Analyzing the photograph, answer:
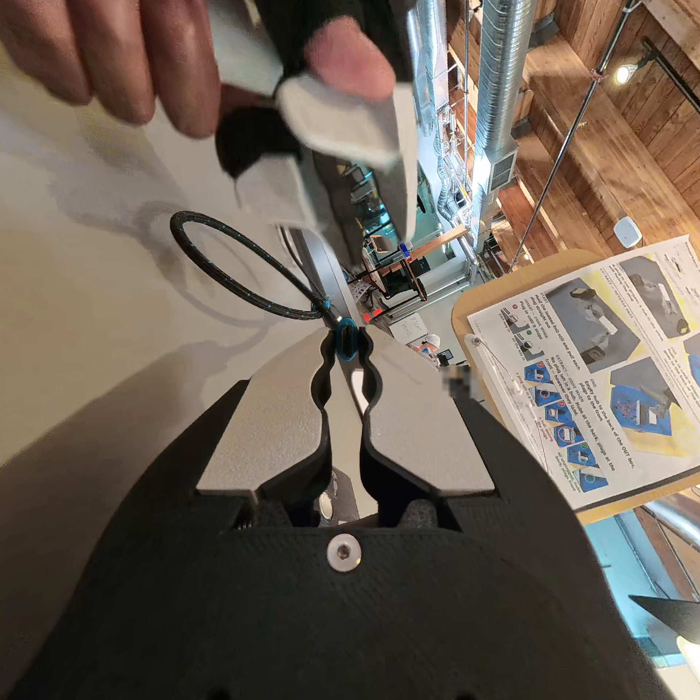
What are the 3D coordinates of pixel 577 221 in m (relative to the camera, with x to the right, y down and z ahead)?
(2.940, -1.658, 3.799)

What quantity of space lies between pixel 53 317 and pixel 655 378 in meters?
0.583

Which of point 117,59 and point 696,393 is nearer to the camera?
point 117,59

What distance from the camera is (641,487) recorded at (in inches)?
14.25

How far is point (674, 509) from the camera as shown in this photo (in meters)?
3.314

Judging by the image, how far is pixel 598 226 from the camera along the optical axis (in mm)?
3687

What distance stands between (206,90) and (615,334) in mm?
509

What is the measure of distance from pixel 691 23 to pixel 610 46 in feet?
1.232

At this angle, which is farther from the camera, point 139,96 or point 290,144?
point 290,144

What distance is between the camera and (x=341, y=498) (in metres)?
0.204

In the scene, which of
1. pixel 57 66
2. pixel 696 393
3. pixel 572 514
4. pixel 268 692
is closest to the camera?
pixel 268 692

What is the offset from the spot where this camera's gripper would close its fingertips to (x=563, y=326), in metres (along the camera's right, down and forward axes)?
(0.298, -0.024, 0.263)

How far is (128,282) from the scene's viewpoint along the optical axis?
0.150m

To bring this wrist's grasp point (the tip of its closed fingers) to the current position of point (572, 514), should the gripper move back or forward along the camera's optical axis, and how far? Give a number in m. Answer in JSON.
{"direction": "back", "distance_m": 0.085}

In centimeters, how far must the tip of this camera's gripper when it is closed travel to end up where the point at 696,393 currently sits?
51.2

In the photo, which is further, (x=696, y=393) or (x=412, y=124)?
(x=696, y=393)

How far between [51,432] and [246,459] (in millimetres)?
81

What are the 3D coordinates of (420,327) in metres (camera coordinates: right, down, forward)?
(0.683, -0.222, 2.856)

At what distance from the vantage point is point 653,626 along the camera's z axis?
3.986 meters

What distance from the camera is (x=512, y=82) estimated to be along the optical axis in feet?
8.950

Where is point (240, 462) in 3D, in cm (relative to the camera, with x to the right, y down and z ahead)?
(-2.6, 2.6, 6.9)

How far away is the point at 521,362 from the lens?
0.412m

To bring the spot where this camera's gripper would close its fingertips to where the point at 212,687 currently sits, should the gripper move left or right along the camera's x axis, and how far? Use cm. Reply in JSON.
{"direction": "left", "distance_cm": 1.6}

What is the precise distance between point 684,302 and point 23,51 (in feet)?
2.233

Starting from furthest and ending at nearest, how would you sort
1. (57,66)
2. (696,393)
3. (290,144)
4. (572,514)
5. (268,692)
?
(696,393)
(290,144)
(57,66)
(572,514)
(268,692)

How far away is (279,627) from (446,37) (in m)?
6.517

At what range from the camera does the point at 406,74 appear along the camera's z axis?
114 mm
